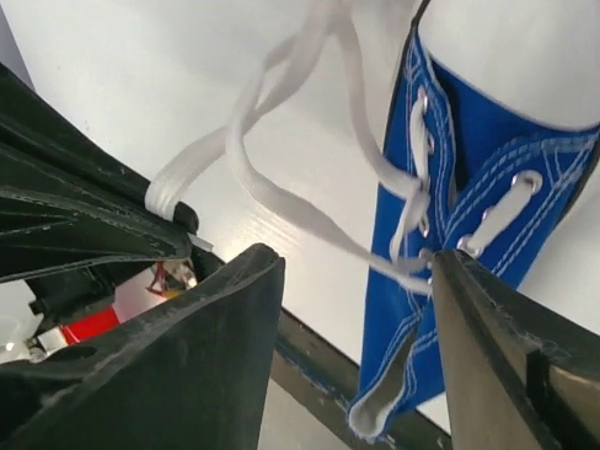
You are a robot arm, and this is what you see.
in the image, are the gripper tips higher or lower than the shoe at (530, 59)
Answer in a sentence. The gripper tips are lower in the image.
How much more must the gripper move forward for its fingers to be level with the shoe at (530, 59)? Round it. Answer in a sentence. In the pointing direction, the distance still to close between the jaws and the shoe at (530, 59) is 4 centimetres.
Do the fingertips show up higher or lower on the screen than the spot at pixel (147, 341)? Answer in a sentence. The fingertips are higher in the image.
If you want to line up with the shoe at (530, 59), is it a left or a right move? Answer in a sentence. To grasp the shoe at (530, 59), the jaws have to slide right.
